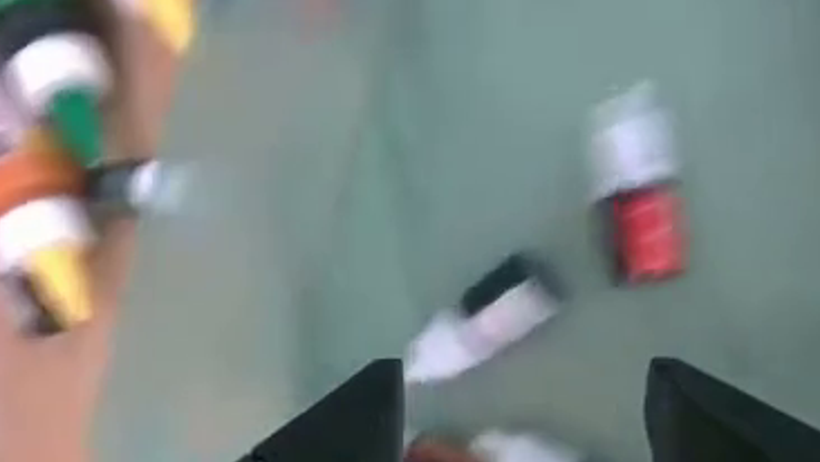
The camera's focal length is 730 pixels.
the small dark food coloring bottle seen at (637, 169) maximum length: 5.2 cm.
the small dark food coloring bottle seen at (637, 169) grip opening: 2.1 cm.
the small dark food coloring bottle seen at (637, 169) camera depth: 19.6 cm.
